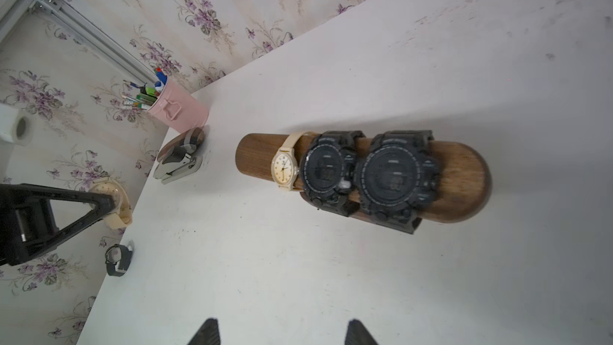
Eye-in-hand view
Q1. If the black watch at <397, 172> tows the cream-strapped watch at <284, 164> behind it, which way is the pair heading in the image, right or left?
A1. right

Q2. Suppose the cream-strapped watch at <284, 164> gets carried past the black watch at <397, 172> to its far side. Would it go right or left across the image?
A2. right

